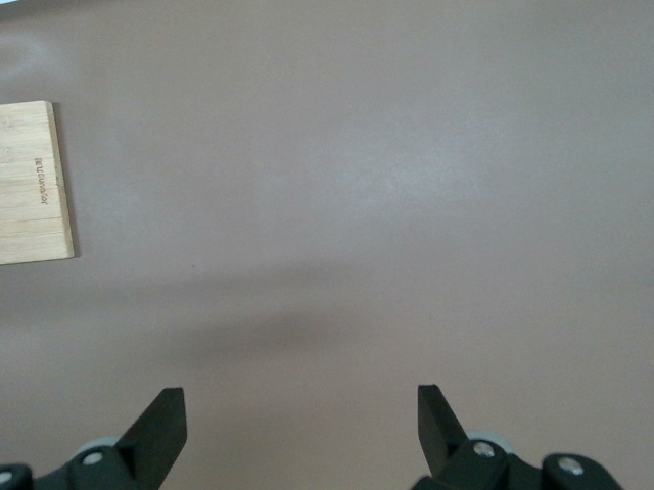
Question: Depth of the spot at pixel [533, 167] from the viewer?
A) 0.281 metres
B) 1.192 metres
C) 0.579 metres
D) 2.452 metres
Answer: C

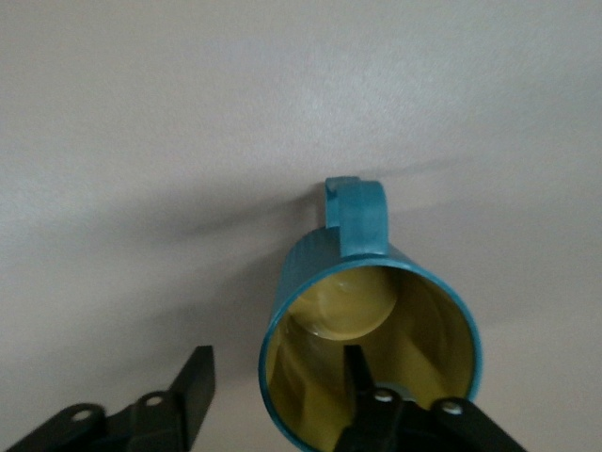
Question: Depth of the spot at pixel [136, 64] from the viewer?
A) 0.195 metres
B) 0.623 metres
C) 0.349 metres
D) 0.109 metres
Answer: A

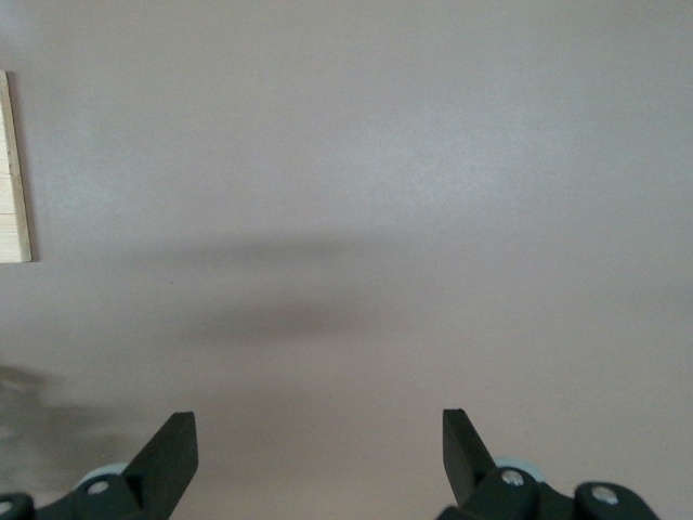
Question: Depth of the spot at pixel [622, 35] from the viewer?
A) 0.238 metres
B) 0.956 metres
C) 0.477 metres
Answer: C

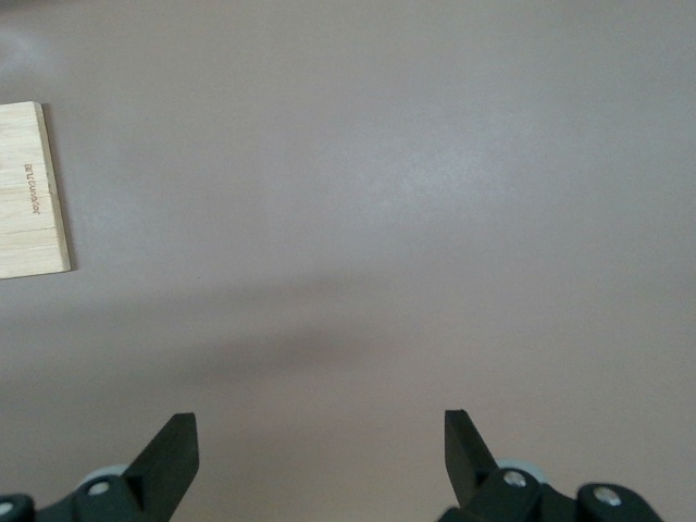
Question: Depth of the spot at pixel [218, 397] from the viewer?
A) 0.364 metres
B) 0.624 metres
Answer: B

